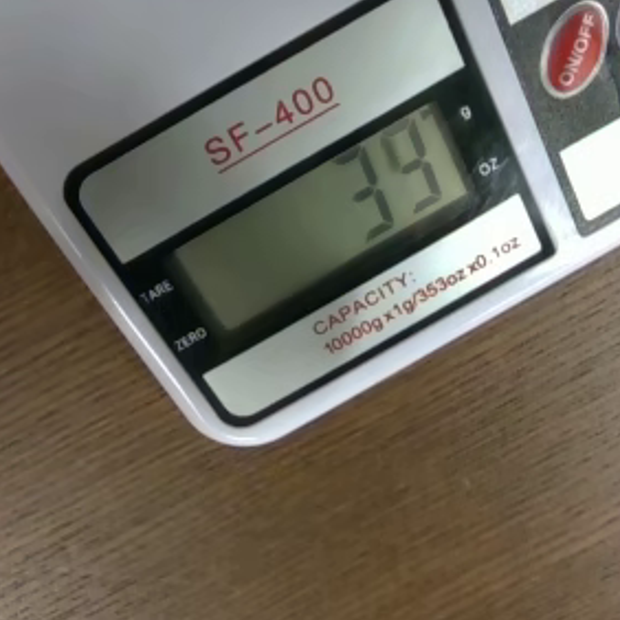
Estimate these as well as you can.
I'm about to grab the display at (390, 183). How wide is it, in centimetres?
1.7 cm.
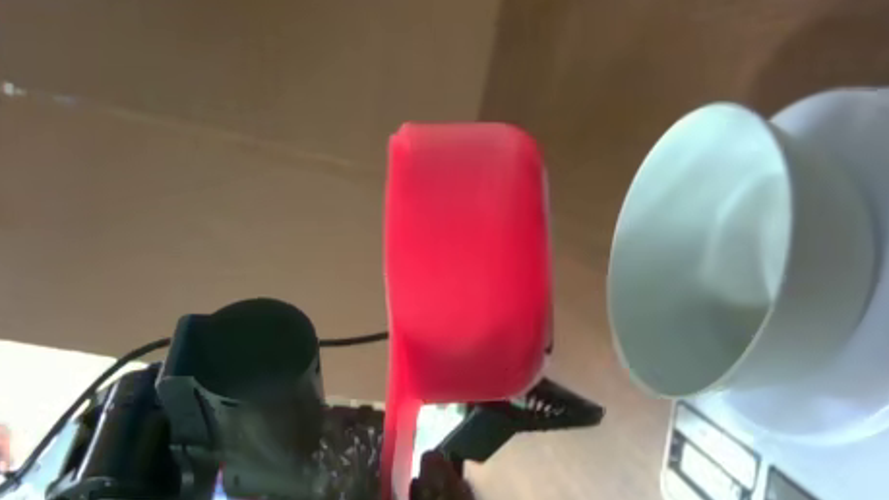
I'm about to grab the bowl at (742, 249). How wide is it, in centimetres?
11.4 cm.
